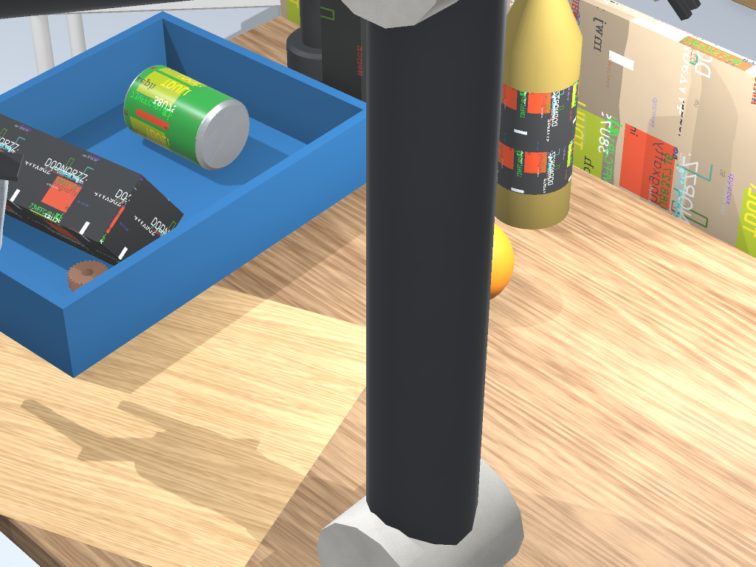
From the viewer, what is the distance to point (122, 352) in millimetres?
1449

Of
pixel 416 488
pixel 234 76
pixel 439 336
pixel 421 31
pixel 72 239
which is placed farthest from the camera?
pixel 234 76

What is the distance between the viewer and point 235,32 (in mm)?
3369

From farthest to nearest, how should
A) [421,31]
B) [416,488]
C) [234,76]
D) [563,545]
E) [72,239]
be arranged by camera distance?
[234,76] → [72,239] → [563,545] → [416,488] → [421,31]

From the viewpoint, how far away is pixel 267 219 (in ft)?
5.074

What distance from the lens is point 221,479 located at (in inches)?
52.22

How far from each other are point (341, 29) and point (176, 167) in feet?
0.705

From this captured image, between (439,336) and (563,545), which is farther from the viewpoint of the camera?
(563,545)

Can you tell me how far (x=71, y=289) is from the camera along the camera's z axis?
59.51 inches

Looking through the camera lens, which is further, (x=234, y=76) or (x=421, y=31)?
(x=234, y=76)

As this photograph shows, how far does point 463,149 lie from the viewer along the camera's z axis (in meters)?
0.835

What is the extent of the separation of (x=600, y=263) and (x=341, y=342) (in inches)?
10.27

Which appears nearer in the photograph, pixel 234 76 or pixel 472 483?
pixel 472 483

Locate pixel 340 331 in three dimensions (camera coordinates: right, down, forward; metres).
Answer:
(-0.033, 0.042, 1.470)

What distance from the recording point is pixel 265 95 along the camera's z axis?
170.5 centimetres

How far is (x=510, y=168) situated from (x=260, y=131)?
297mm

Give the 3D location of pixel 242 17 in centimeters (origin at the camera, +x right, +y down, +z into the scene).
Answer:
(-27.5, -54.1, 341.8)

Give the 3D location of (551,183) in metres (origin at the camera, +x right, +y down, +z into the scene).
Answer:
(0.161, -0.093, 1.559)

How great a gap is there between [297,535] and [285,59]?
27.94 inches

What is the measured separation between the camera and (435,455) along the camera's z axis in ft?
3.157

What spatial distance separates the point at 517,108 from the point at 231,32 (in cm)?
193.8

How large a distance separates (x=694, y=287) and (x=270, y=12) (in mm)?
2058

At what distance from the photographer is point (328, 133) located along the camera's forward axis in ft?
5.191
